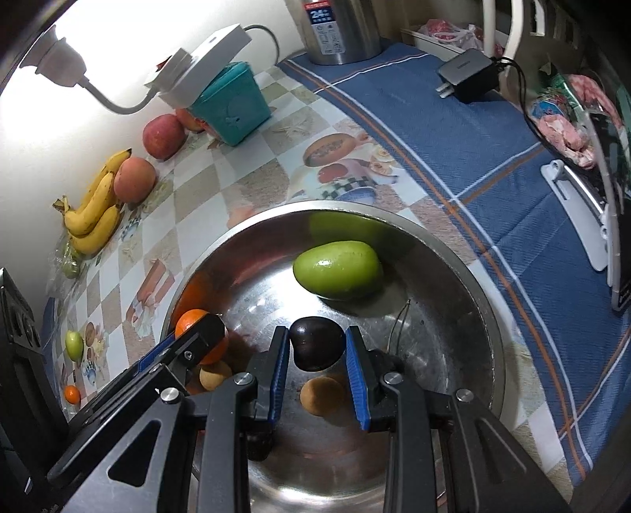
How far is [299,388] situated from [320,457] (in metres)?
0.055

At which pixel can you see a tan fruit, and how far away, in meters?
(322, 395), 0.129 meters

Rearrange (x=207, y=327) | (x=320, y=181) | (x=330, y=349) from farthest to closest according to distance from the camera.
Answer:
(x=320, y=181), (x=207, y=327), (x=330, y=349)

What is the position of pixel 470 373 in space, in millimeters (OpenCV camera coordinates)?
(92, 60, 111)

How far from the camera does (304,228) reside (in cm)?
16.4

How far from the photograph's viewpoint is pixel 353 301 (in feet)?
0.524

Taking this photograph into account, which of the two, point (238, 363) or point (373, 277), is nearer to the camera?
point (373, 277)

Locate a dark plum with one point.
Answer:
(316, 343)

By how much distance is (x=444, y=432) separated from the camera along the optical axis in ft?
0.199

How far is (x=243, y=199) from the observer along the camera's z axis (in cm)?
21.9

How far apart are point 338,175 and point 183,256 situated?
0.171 meters

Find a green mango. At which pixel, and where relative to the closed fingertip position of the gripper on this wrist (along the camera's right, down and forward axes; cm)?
(338,269), offset (1.3, -3.8, 0.9)

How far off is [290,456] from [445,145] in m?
0.288

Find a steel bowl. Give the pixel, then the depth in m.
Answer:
[434,283], 0.137 m

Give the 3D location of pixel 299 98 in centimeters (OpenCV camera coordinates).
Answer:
(-1.9, -22.5, 25.6)

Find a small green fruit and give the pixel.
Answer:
(74,344)

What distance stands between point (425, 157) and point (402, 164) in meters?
0.025

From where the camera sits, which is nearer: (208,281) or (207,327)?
(207,327)

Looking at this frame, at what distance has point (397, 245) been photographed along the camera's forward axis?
0.470 ft

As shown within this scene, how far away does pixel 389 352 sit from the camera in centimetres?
14.2

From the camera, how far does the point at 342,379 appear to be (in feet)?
0.472

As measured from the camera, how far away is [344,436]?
0.440 feet
